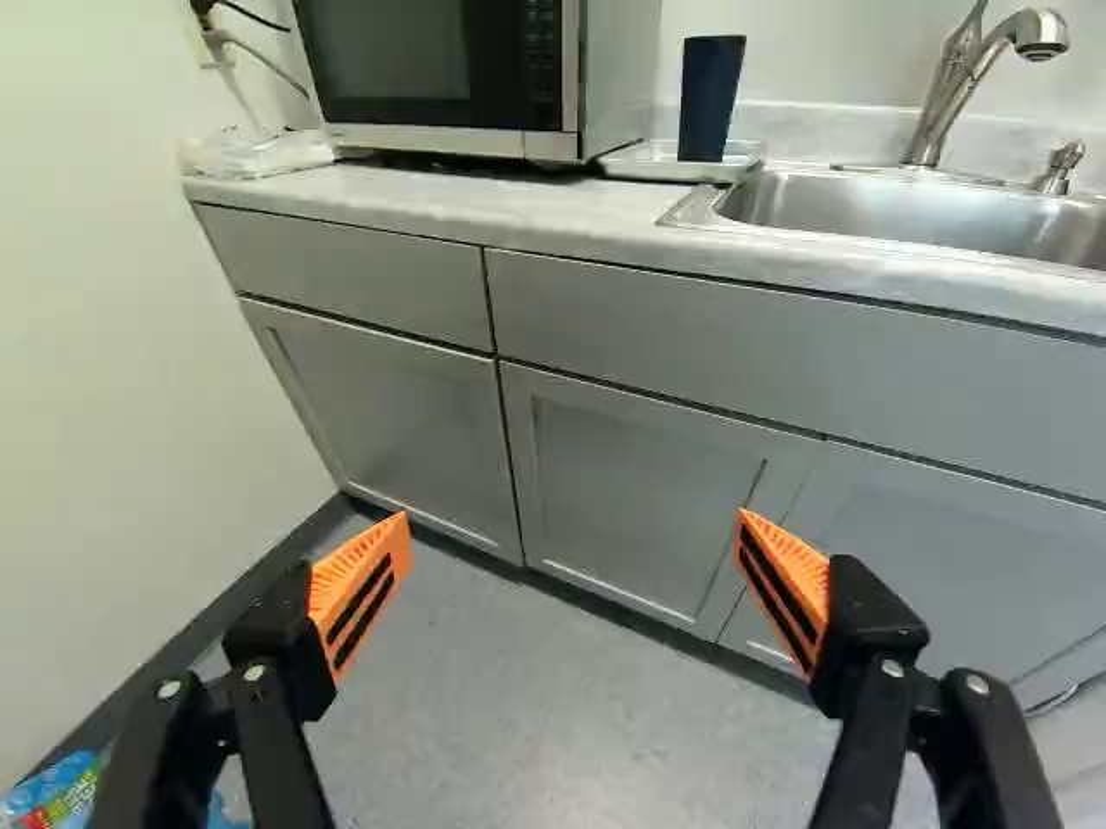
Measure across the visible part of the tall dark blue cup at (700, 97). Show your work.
Real size: about 7.6 cm
Edge pixels: (681, 96), (732, 99)
Size in pixels = sqrt((732 - 681)^2 + (99 - 96)^2) = 51 px
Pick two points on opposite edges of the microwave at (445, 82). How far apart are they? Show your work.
Real size: about 59.1 cm
Edge pixels: (313, 82), (652, 82)
Size in pixels = 652 - 313 = 339 px
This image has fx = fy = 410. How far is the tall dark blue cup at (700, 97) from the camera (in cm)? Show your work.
Depth = focal length * real size / size in pixels = 410 * 7.6 / 51 = 61.1 cm
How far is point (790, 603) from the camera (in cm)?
13.4
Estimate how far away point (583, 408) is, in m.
0.624
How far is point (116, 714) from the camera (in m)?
0.824
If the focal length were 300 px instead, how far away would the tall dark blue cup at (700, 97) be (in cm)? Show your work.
Depth = focal length * real size / size in pixels = 300 * 7.6 / 51 = 44.7 cm
